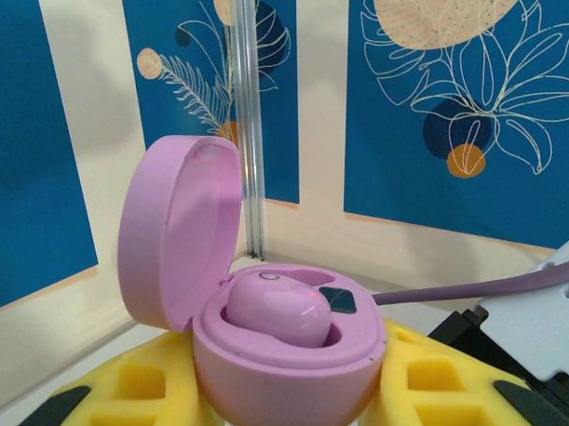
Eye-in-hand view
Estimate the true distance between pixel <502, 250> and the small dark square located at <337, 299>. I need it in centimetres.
Just about 67.4 cm.
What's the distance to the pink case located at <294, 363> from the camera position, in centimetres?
Estimated at 5.8 cm.
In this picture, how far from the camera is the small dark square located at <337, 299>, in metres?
Estimated at 0.084 m.
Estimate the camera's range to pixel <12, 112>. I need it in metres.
The depth is 0.465 m.
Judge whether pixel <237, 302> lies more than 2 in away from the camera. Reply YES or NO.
YES.
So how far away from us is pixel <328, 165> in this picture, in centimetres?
I'd say 78.3 cm.
